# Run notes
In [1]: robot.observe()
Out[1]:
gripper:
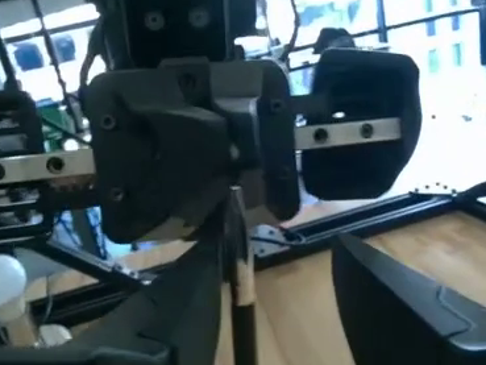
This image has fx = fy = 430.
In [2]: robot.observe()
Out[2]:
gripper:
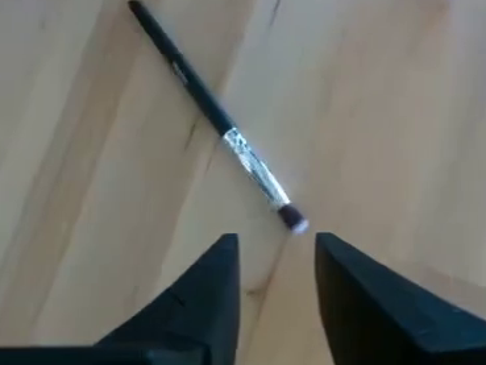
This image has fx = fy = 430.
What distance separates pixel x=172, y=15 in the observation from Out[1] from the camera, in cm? about 17.5 cm
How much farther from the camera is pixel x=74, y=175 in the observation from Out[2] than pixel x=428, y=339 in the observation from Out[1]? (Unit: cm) 13.4 cm
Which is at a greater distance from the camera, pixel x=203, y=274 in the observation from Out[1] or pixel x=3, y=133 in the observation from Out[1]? pixel x=3, y=133 in the observation from Out[1]
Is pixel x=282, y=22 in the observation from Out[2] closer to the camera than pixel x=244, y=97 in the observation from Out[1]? no
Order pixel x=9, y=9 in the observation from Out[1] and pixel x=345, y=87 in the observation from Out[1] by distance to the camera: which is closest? pixel x=345, y=87 in the observation from Out[1]
